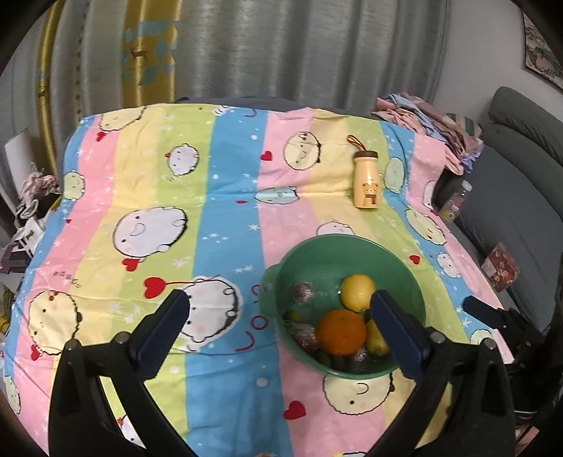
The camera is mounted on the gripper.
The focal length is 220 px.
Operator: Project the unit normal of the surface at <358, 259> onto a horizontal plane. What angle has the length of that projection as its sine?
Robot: Approximately 74°
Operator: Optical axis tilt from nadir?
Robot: Approximately 49°
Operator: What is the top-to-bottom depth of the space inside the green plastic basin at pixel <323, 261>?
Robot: Approximately 7cm
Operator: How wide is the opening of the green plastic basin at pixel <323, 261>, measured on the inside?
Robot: Approximately 20cm
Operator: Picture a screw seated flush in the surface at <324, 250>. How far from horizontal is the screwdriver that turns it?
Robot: Approximately 15°
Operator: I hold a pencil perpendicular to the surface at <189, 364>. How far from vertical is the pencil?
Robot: Approximately 0°
